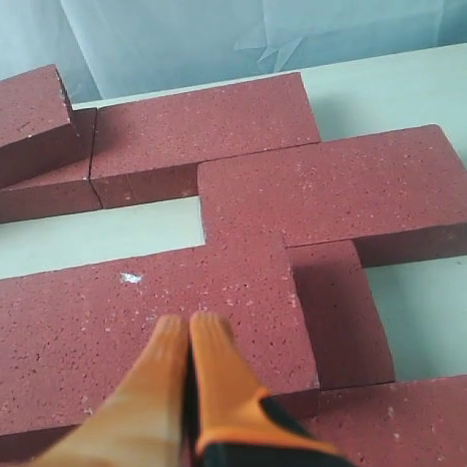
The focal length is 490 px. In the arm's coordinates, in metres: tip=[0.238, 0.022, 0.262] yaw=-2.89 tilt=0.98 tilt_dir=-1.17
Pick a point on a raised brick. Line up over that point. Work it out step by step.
Raised brick: pixel (124, 331)
Going straight down, the gripper lands: below the picture
Gap right in the picture ≈ -0.085 m
Gap up in the picture ≈ 0.086 m
Picture right, in the arm's axes = (cos(yaw), sin(yaw)) = (cos(-2.89), sin(-2.89)) = (-0.969, -0.249)
Picture up, in the arm's axes = (-sin(yaw), cos(yaw)) = (0.249, -0.969)
Move = gap right × picture right + gap up × picture up = -0.085 × (-0.969, -0.249) + 0.086 × (0.249, -0.969) = (0.104, -0.062) m
Goal = tip + move = (0.238, 0.022) + (0.104, -0.062) = (0.342, -0.040) m
Distance to move = √(0.104² + (-0.062)²) = 0.121 m
Lined up before moving (within 0.02 m)? 0.121 ≥ 0.02, so no
